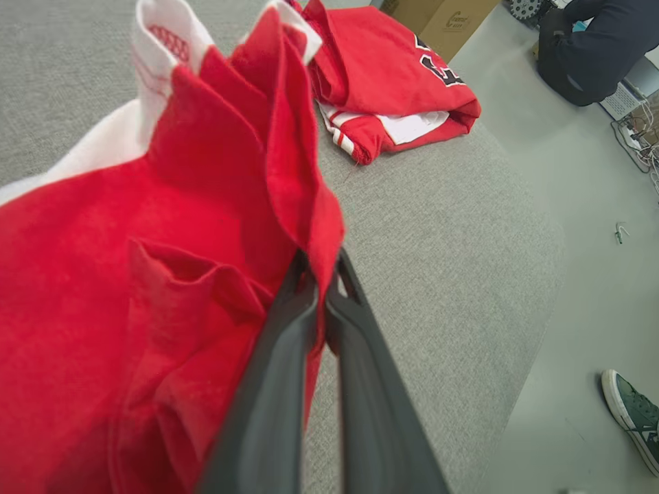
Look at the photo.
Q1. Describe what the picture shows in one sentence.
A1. A gripper pinches a red and white garment above a grey fabric-like surface, with another folded red garment, a cardboard box, and part of a person in dark clothing in the background.

Q2. Which is further off, the floor located at (592, 294) or point (128, 228)?
A2. The floor located at (592, 294)

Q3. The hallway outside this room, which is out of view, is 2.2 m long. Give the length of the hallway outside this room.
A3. 2.2 m

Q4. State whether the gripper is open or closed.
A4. Closed on red fabric

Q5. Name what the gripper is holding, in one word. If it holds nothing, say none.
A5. Garment

Q6. in the picture how much farther away point (321, 440) is than point (356, 355)
Give it in cm.
A6. 8.4 centimeters

